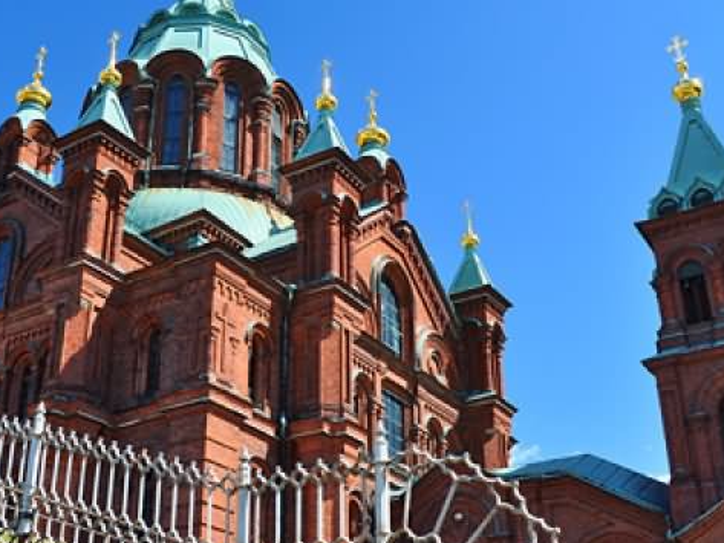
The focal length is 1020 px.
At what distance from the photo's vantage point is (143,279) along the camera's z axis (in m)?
24.6

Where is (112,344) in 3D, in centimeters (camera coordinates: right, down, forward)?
(-611, 180, 2462)

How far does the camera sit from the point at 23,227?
1113 inches

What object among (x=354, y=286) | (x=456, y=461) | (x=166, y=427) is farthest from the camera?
(x=354, y=286)

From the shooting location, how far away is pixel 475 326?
33671mm

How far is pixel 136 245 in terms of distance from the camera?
27084 mm

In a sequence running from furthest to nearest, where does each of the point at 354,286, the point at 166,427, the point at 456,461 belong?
the point at 354,286 > the point at 166,427 > the point at 456,461

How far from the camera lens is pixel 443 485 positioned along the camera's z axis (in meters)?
26.2

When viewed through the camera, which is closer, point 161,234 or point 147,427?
point 147,427

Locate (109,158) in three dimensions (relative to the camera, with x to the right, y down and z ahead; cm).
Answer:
(-653, -293, 2590)

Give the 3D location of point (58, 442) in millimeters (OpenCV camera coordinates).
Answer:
(-2815, 1595, 9313)

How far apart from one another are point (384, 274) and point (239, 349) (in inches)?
311

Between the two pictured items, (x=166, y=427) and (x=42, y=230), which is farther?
(x=42, y=230)

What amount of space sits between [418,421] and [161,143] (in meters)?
13.5

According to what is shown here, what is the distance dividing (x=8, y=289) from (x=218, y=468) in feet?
31.0

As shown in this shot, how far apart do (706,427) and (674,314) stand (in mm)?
3296

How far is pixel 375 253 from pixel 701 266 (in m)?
8.94

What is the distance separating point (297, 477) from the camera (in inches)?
369

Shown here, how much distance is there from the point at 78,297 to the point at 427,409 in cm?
1140

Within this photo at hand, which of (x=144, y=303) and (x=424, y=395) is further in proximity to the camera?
(x=424, y=395)

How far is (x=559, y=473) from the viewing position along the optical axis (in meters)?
25.4

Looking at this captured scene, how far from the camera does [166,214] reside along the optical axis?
30552 millimetres

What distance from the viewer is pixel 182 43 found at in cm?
3701
